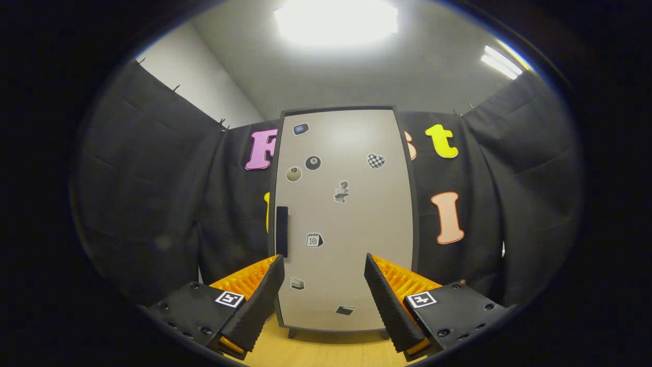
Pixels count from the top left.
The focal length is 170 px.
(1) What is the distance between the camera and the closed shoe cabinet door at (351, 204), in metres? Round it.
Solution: 0.41 metres
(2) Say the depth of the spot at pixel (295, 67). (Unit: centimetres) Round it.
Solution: 150 centimetres
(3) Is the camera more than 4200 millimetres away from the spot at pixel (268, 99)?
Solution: No
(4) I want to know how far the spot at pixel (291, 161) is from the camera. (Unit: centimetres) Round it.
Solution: 46 centimetres
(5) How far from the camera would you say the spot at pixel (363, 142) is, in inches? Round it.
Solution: 17 inches
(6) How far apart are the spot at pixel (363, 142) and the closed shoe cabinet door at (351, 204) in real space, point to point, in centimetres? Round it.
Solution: 19 centimetres
